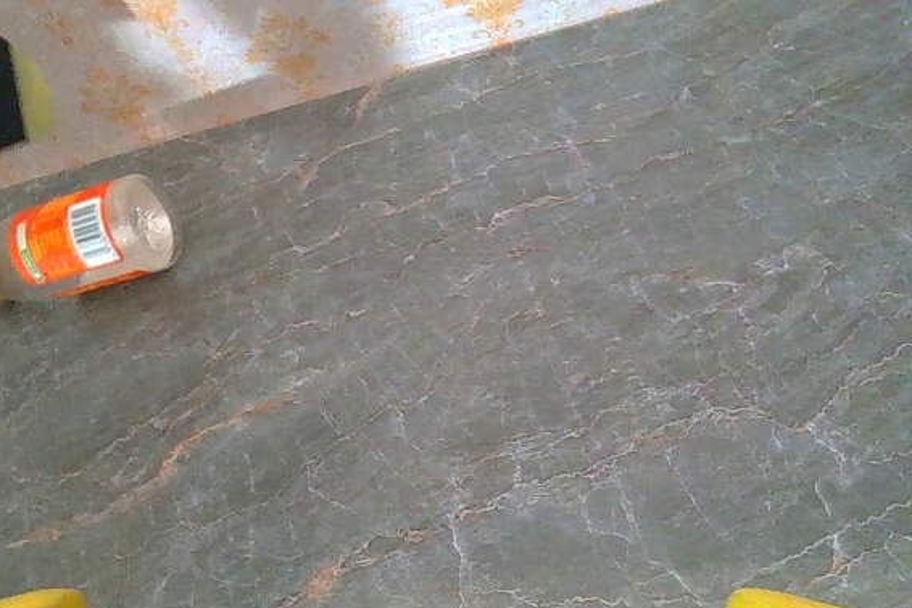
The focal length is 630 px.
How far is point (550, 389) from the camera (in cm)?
28.3
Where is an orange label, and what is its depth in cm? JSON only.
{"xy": [62, 241], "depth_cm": 37.5}
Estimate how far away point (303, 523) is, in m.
0.287
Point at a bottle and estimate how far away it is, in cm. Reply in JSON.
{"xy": [103, 234], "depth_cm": 37.1}
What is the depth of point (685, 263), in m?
0.294
